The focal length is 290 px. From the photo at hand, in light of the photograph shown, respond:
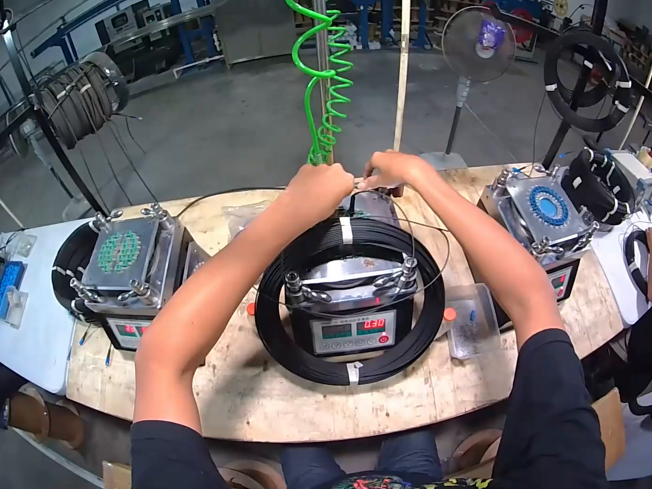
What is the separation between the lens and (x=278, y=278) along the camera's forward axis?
17.01 inches

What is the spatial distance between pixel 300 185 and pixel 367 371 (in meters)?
0.357

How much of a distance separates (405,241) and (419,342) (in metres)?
0.197

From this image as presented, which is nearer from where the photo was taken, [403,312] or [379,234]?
[379,234]

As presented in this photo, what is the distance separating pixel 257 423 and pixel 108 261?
468mm

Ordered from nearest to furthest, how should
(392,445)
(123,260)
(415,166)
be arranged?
(415,166) < (123,260) < (392,445)

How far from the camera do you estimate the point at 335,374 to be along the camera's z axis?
1.617 ft

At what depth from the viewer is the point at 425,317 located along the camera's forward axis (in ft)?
1.567

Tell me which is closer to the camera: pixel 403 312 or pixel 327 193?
pixel 327 193

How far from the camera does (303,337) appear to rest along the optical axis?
0.514 m

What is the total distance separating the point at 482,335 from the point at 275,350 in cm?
48.7

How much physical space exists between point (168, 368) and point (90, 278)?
1.289 feet

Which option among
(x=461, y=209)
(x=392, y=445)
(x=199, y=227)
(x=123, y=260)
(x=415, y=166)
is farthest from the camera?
(x=199, y=227)

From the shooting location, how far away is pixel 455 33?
103.7 cm

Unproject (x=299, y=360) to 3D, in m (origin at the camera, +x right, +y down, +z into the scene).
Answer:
(-0.046, 0.207, 0.484)

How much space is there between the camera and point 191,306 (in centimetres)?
26.4

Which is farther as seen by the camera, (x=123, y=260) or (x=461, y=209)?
(x=123, y=260)

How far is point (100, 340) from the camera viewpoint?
0.644m

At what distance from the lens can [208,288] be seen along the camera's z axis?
0.912ft

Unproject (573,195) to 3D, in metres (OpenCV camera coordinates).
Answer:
(0.922, -0.145, 0.770)

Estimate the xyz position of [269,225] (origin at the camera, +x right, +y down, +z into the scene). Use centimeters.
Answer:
(-6.5, -2.2, 32.8)

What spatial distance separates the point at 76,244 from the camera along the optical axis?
26.64 inches

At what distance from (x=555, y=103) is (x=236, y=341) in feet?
4.052
